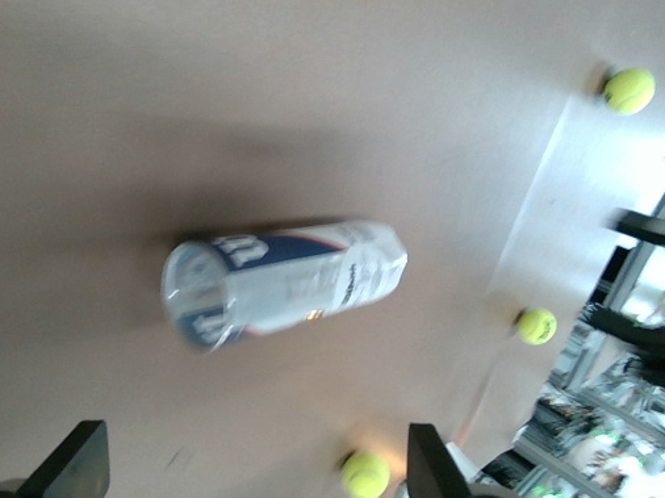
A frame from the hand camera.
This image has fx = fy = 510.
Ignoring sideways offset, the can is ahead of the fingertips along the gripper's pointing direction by 0.192 m.
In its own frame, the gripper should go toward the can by 0.008 m to the right and 0.028 m up.
